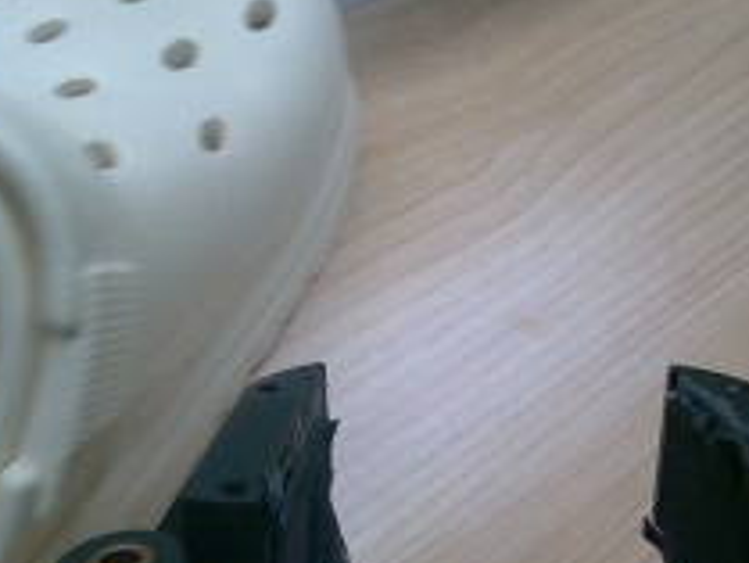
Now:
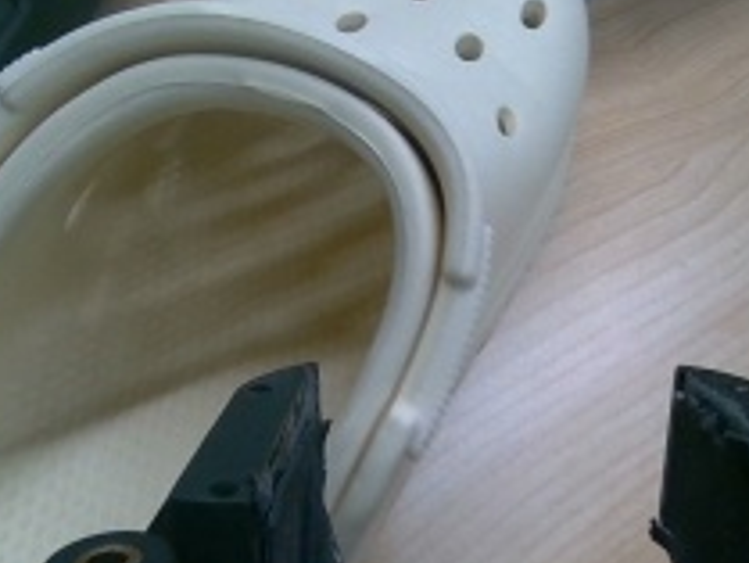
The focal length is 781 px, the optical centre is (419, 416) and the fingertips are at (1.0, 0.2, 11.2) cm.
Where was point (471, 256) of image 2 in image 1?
[64, 305]
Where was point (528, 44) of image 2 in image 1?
[253, 49]
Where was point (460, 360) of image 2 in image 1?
[84, 410]
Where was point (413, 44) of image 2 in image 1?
[110, 54]
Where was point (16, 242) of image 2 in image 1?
out of view
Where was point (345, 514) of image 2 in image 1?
out of view
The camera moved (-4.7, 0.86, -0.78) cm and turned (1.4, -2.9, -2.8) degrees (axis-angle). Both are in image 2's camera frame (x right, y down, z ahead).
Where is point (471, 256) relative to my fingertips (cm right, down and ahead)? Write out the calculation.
In image 1: (64, 305)
Lens distortion: small
With the camera's turn undone = (64, 305) rotated by (-1.4, 2.9, 2.8) degrees = (117, 311)
Shift in x = 117 - 471 = -354 px
Pixels from centre = 117 - 419 = -302 px
Depth = (focal length · move right - pixels from centre · move ahead) / shift = (781 · (-4.7) - (-302) · (-0.78)) / (-354) = (-3670.7 - 235.56) / (-354) = -3906.26 / (-354) = 11.0 cm
Right of the camera = (x - centre x) · depth / focal length = (471 - 419) · 11.0 / 781 = 0.7 cm
Down from the camera = (y - centre y) · depth / focal length = (256 - 416) · 11.0 / 781 = -2.3 cm
From the fingertips = (right, down, depth) - fingertips = (0.7, -2.3, 11.0) - (1.0, 0.2, 11.2) = (-0.3, -2.5, -0.2) cm
Would closing now pinch that exact spot? no
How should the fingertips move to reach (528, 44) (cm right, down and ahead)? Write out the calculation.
In image 1: (253, 49)
Lens distortion: small
With the camera's turn undone = (253, 49) rotated by (-1.4, 2.9, 2.8) degrees = (313, 69)
Shift in x = 313 - 528 = -215 px
Pixels from centre = 313 - 419 = -106 px
Depth = (focal length · move right - pixels from centre · move ahead) / shift = (781 · (-4.7) - (-106) · (-0.78)) / (-215) = (-3670.7 - 82.68) / (-215) = -3753.38 / (-215) = 17.5 cm
Right of the camera = (x - centre x) · depth / focal length = (528 - 419) · 17.5 / 781 = 2.4 cm
Down from the camera = (y - centre y) · depth / focal length = (44 - 416) · 17.5 / 781 = -8.3 cm
From the fingertips = (right, down, depth) - fingertips = (2.4, -8.3, 17.5) - (1.0, 0.2, 11.2) = (1.4, -8.5, 6.3) cm
Would closing now pinch that exact spot? no
